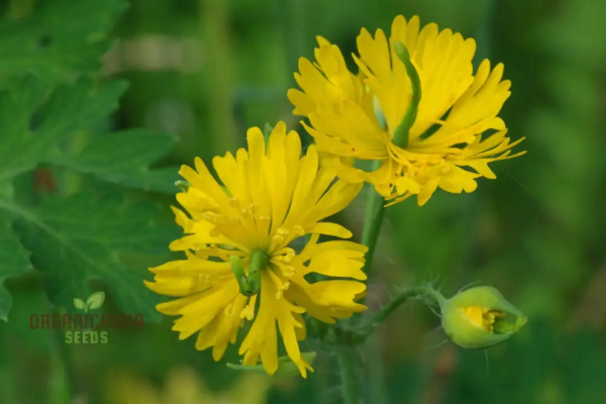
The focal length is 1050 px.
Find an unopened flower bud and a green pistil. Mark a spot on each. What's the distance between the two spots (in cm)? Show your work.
Unopened flower bud: at (480, 317), depth ≈ 10.7 cm
Green pistil: at (414, 99), depth ≈ 11.1 cm
Difference in the image plane ≈ 2.4 cm
Depth difference = 11.1 - 10.7 = 0.4 cm
Straight-line distance = √(difference in the image plane² + depth difference²) = √(2.4² + 0.4²) = 2.4 cm
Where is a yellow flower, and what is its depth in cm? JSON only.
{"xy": [266, 240], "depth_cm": 11.2}
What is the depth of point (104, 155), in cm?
13.7
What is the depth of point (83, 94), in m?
0.140
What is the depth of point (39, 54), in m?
0.148
